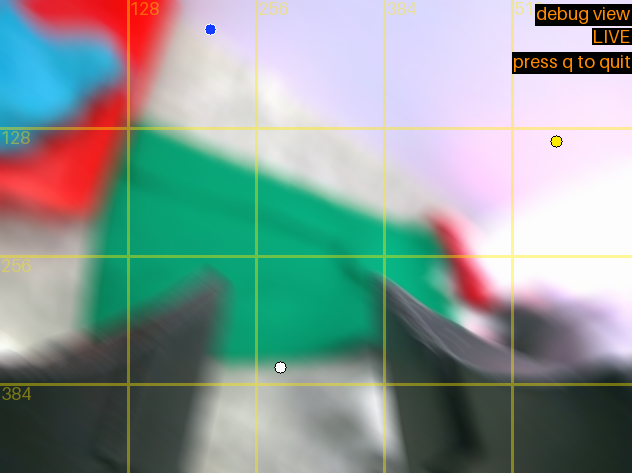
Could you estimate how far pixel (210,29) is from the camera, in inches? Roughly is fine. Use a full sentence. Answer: In camera coordinates, pixel (210,29) has a depth of 24 inches.
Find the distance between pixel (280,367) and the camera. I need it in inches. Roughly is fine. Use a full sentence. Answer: In this image, the depth of pixel (280,367) is roughly 19 inches.
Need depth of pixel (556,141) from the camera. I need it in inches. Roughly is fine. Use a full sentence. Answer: Measured from the camera, pixel (556,141) is 31 inches away.
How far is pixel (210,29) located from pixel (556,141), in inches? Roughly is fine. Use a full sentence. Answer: Measured point to point, pixel (210,29) and pixel (556,141) are 28 inches apart.
